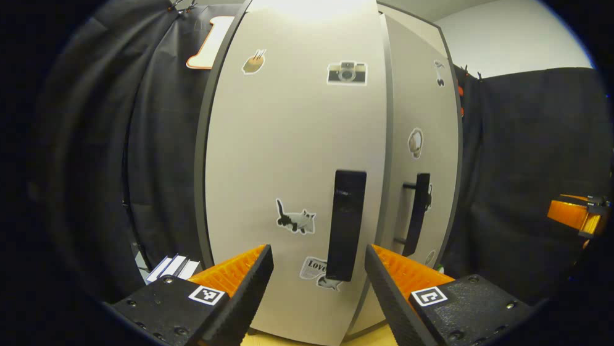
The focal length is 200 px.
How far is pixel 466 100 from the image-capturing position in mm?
722

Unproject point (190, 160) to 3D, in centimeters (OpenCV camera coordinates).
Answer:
(-40.4, -4.0, 59.6)

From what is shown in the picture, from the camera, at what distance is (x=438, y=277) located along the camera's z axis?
0.254ft

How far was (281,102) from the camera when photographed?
0.210 metres

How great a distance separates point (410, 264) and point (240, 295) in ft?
0.336

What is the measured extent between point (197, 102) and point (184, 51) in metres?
0.270

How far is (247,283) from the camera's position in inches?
3.56

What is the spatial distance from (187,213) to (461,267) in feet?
4.828

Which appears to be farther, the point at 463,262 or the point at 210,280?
the point at 463,262

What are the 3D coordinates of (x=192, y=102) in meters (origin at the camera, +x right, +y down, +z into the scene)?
(-0.400, -0.263, 0.559)

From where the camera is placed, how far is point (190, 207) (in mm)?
617

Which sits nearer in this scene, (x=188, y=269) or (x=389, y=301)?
(x=389, y=301)

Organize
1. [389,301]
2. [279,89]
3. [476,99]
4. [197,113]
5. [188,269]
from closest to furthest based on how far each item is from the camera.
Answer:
[389,301], [279,89], [188,269], [197,113], [476,99]

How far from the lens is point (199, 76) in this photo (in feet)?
1.771

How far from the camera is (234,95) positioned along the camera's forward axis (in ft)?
0.712

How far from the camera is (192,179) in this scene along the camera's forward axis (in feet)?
1.997

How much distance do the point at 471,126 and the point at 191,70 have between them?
133.5cm

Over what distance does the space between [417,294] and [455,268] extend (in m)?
1.268

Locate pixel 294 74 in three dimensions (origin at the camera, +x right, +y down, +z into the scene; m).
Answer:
(-0.017, -0.131, 0.205)

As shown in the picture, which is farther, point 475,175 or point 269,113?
point 475,175

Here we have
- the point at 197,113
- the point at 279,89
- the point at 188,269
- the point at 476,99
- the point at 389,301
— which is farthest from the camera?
the point at 476,99

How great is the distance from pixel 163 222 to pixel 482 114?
1.636 metres

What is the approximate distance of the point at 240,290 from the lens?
3.25 inches
